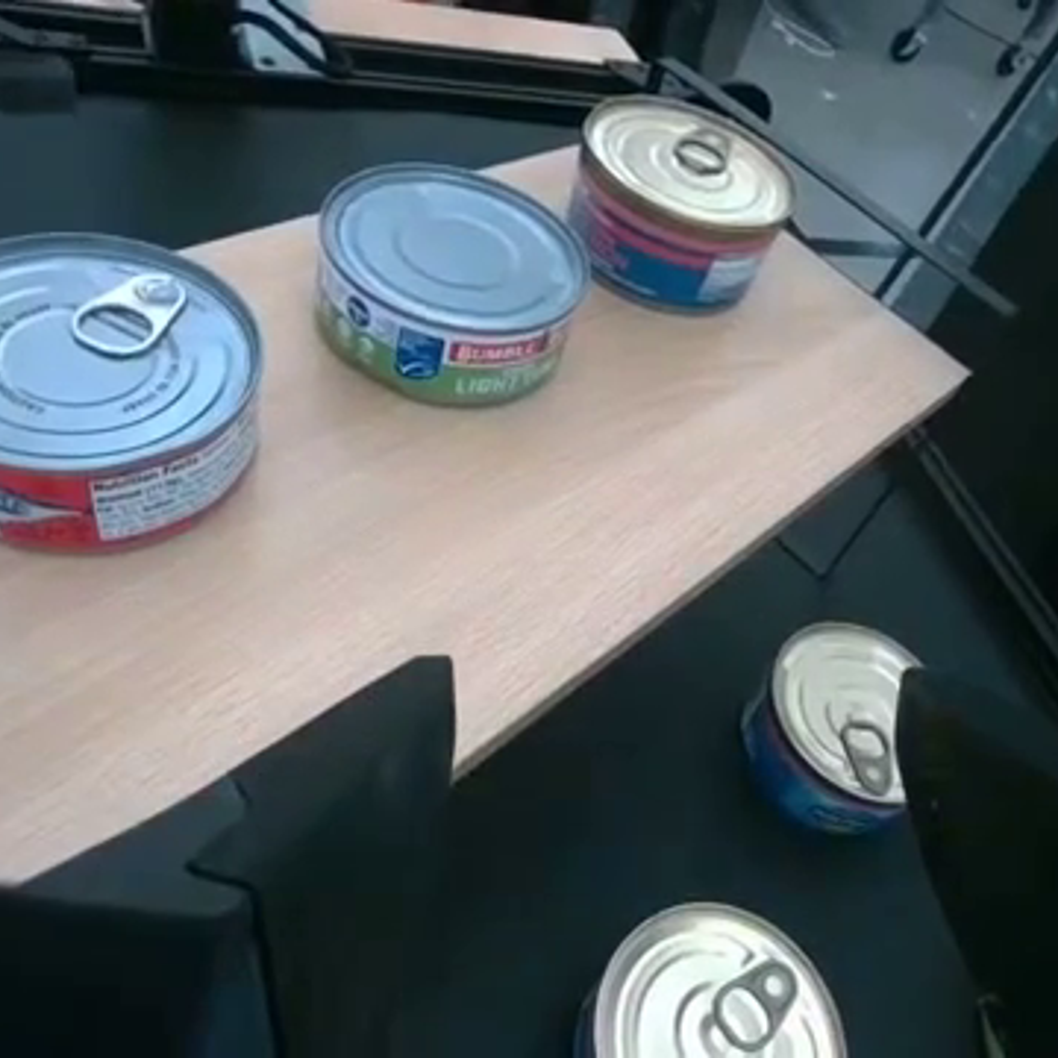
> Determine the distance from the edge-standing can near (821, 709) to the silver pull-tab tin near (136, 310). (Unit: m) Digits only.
0.295
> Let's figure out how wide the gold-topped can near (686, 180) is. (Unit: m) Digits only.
0.076
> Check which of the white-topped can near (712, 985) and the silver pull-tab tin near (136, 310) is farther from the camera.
white-topped can
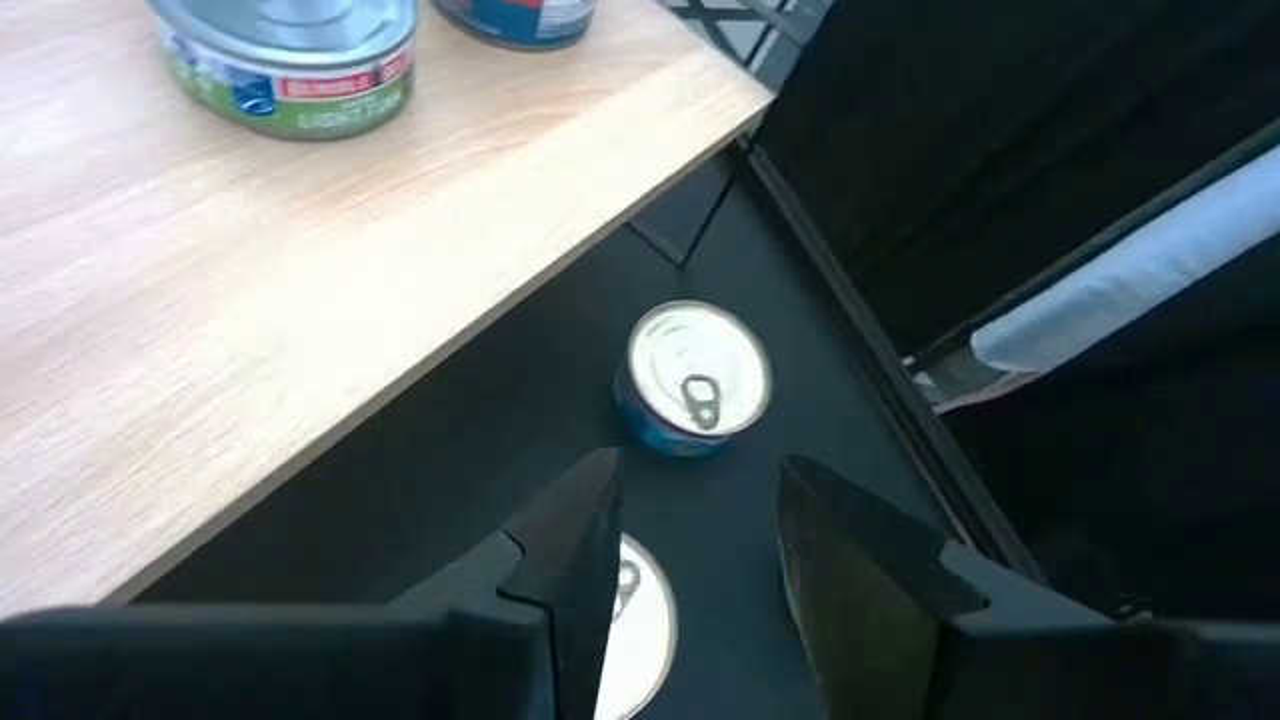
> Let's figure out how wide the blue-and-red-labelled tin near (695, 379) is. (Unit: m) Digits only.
0.091
